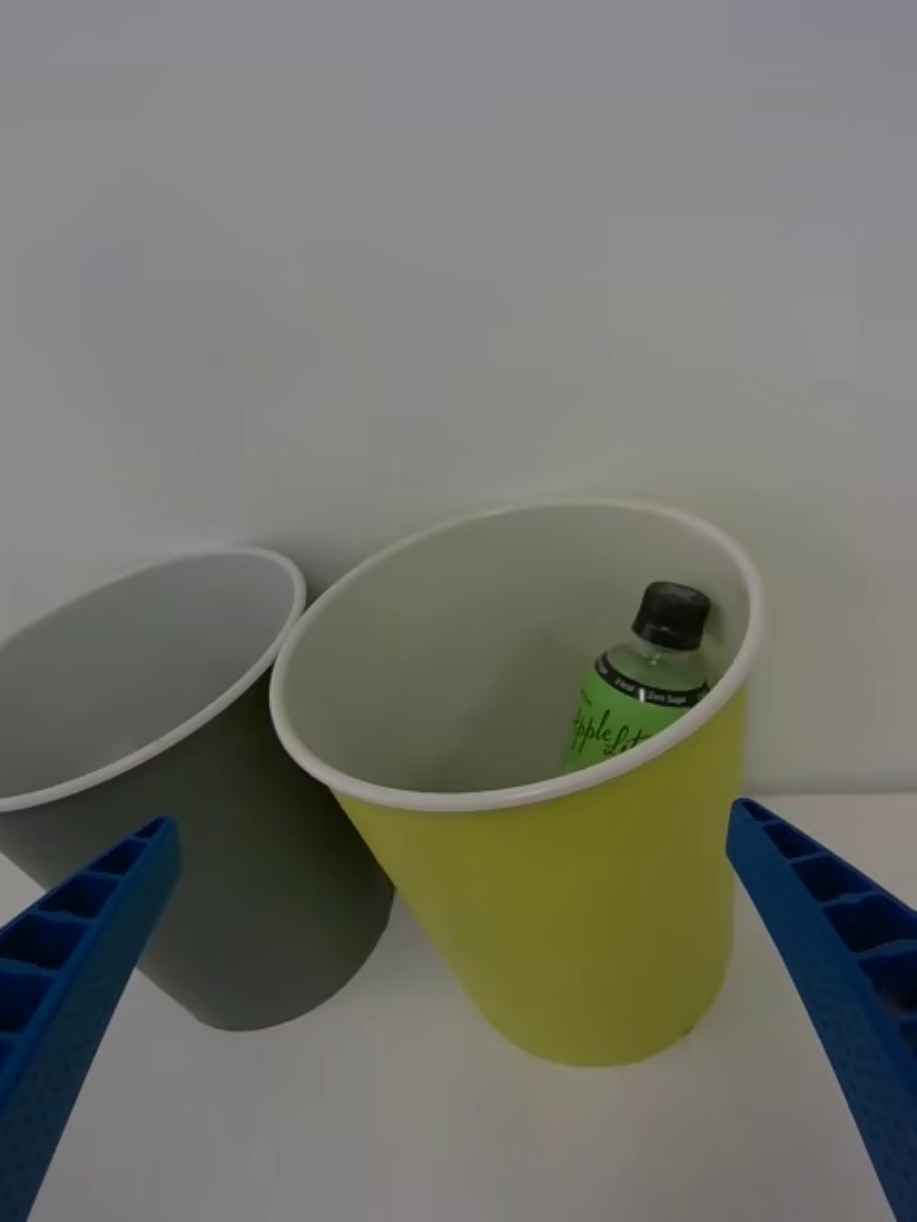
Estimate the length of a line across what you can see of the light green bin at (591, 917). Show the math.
True span ≈ 26.1 cm
Edge pixels: (481, 1010), (533, 506)
Span in pixels = sqrt((533 - 481)^2 + (1010 - 506)^2) = 507 px
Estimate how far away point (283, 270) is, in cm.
35.7
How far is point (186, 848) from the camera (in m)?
0.34
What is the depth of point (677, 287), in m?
0.33
